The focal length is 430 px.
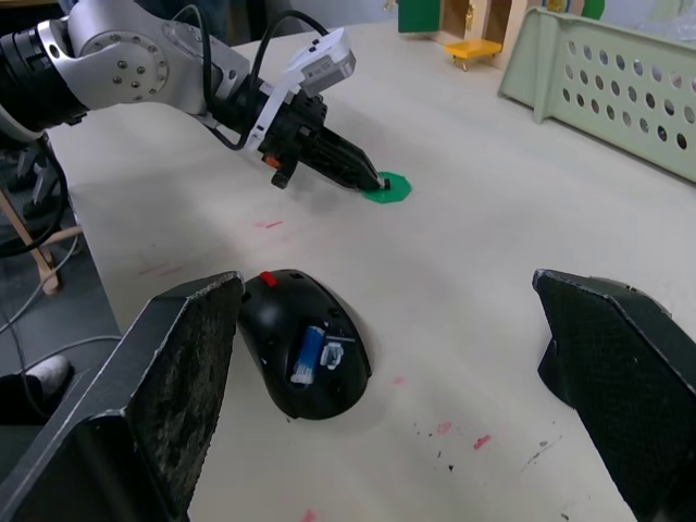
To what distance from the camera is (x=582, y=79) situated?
455 millimetres

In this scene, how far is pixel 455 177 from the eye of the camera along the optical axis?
40.2 centimetres

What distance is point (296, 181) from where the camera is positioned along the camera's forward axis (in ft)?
1.315

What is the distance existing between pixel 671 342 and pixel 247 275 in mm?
270

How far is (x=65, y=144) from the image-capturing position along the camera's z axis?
18.44 inches

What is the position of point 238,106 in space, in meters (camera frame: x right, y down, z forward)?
(-0.086, -0.119, 0.335)

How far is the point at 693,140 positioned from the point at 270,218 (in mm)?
389

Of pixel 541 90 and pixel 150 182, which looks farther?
pixel 541 90

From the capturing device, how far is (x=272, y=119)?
321mm

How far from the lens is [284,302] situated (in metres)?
0.246

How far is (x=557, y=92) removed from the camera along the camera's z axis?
1.581 feet

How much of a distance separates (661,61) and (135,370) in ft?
1.628

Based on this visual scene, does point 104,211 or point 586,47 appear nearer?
point 104,211

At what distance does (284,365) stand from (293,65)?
225 mm

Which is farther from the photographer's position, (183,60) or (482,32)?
(482,32)

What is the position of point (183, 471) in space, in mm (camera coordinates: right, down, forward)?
(-26, 35, 67)

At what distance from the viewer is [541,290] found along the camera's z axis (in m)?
0.100

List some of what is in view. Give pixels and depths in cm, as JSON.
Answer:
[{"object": "blue battery", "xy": [310, 353], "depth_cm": 22.4}]
